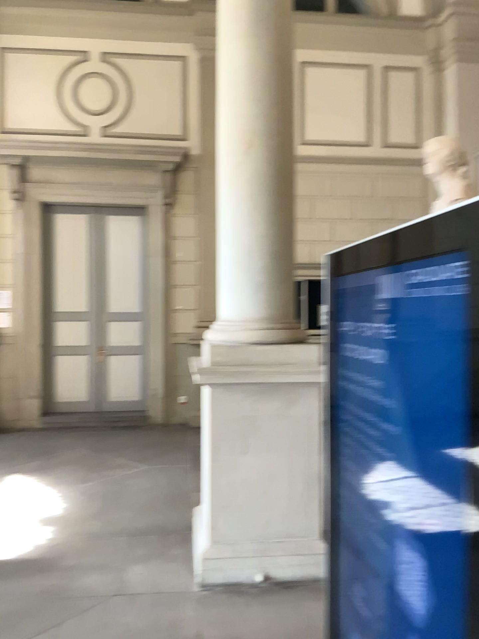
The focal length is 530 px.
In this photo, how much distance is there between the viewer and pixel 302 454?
335cm

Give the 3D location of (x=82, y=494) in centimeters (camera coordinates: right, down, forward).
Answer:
(-139, 161, 472)

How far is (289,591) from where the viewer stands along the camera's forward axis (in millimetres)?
3172

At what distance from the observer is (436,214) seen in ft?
2.55

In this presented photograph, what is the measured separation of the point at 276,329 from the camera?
3428 mm

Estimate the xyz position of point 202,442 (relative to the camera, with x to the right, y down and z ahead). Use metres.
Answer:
(-0.22, 0.79, 3.27)

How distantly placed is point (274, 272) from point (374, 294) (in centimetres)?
242

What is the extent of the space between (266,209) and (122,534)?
257 centimetres

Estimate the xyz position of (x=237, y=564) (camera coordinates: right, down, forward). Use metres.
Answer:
(-0.01, 1.54, 3.25)

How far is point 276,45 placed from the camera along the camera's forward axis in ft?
11.5

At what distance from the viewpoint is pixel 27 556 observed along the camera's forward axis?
3584 millimetres

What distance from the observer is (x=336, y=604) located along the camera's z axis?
123 centimetres

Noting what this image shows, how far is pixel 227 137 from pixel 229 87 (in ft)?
1.05

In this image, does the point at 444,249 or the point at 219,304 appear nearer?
the point at 444,249

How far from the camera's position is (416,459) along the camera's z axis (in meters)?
0.87

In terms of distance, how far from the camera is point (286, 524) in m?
3.31

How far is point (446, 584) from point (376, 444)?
0.95 feet

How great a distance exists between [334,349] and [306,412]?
216 cm

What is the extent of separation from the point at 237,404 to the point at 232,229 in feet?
3.62

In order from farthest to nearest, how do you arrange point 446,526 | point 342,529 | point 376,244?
1. point 342,529
2. point 376,244
3. point 446,526

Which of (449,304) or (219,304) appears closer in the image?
(449,304)

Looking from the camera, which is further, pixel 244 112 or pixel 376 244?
pixel 244 112

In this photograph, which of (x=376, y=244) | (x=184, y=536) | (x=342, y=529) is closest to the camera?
(x=376, y=244)
